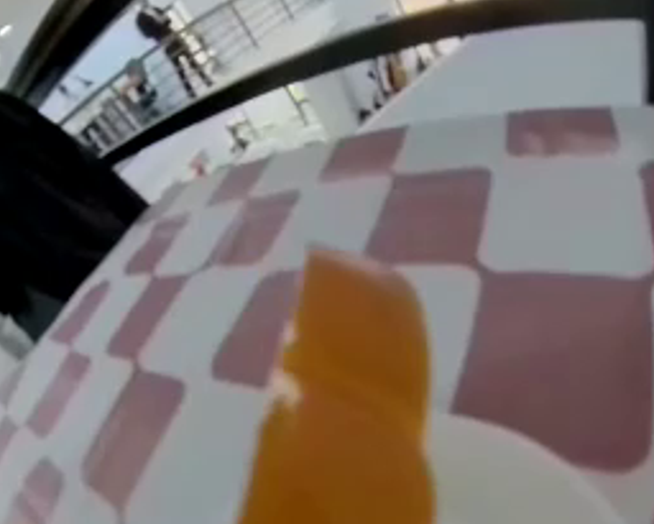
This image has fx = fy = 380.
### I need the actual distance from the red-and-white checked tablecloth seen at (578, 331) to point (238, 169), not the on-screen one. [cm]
34.5cm.

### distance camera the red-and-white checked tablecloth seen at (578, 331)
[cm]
14.3cm.

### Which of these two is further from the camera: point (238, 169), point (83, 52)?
Point (83, 52).

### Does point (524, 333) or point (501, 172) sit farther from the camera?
Point (501, 172).

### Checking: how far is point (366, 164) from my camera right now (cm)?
29.5cm.

